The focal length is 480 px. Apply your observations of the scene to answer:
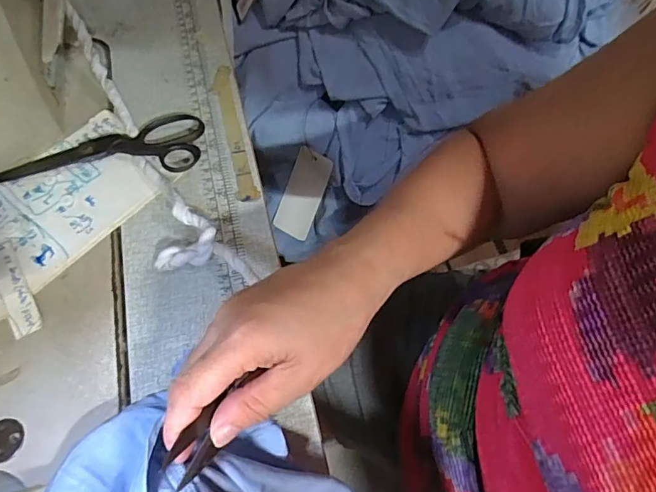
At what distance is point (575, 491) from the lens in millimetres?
241

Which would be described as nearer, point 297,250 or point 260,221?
point 260,221

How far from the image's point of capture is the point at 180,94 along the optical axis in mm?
430

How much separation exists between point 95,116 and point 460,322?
1.176ft

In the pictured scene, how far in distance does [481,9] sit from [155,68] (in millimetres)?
339

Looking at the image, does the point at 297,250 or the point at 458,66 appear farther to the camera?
the point at 297,250

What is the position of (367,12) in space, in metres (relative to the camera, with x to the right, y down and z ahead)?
(0.042, -0.252, 0.511)

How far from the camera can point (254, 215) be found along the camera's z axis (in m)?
0.372

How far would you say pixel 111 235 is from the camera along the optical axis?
356 mm

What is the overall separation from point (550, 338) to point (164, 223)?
0.272 metres

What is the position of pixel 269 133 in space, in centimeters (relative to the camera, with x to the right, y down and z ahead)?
(-7.0, -13.5, 56.1)

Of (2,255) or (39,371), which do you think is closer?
(39,371)

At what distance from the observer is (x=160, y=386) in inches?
11.98

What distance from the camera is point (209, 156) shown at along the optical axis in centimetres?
39.8

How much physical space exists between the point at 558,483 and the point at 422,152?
38.8cm

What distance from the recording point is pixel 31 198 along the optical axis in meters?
0.364

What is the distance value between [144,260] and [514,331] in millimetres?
254

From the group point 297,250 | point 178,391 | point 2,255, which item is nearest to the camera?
point 178,391

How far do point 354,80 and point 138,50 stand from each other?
0.227 m

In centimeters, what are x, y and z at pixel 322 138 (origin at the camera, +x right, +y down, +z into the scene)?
(-0.7, -12.5, 55.4)

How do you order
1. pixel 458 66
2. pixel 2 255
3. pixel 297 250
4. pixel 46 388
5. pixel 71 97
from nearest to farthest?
1. pixel 46 388
2. pixel 2 255
3. pixel 71 97
4. pixel 458 66
5. pixel 297 250

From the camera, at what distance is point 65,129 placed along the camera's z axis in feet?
1.314

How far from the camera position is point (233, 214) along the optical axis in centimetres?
37.1
